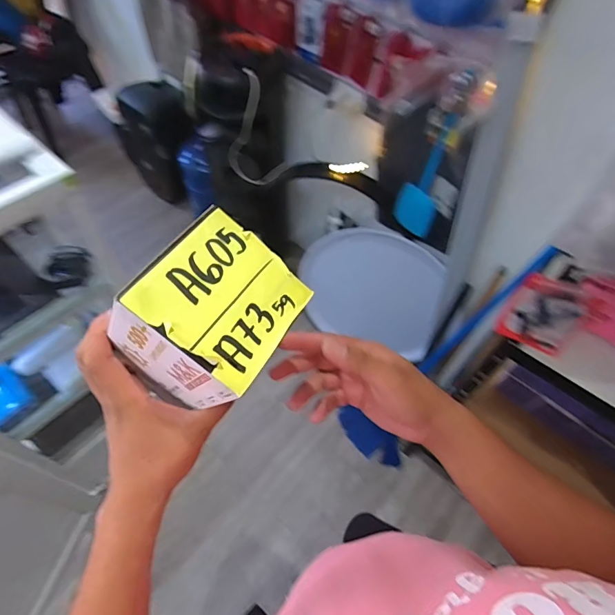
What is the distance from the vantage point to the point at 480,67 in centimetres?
81.5

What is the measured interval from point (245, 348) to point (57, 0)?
2.274 meters

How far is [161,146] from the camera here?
170.6cm

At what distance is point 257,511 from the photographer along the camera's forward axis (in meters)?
1.315

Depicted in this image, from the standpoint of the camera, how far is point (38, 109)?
195.4cm

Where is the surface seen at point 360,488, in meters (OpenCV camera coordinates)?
(0.184, 0.622, 1.395)

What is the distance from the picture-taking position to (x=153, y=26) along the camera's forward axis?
1371mm

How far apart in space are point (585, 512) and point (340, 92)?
1.128m

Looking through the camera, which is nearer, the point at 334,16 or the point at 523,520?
the point at 523,520

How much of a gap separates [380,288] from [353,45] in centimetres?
76.1

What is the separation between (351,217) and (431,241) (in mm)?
404

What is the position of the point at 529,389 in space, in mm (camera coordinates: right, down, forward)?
(551, 205, 1009)

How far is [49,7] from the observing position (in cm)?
176.3

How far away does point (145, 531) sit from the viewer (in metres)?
0.319

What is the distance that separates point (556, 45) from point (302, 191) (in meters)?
1.095

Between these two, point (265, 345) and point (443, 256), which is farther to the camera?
point (443, 256)

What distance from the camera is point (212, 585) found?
3.982 feet

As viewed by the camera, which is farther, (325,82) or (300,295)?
(325,82)

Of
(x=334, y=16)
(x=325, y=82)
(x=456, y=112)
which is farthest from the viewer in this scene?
(x=325, y=82)

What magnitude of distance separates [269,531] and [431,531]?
0.537 m

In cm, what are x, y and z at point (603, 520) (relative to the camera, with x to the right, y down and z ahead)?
(26.2, 18.8, 35.9)

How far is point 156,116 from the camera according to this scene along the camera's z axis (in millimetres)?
1655

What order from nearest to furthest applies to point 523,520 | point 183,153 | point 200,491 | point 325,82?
1. point 523,520
2. point 325,82
3. point 200,491
4. point 183,153
